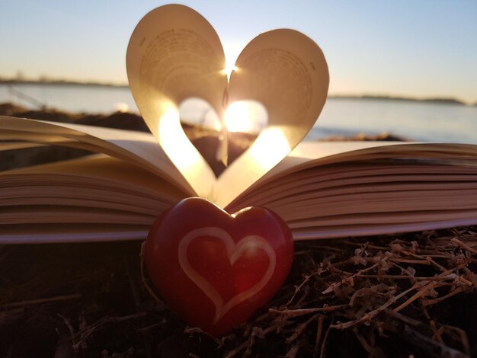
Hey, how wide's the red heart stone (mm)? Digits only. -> 45
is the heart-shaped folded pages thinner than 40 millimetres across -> no
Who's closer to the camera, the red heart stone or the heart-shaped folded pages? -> red heart stone
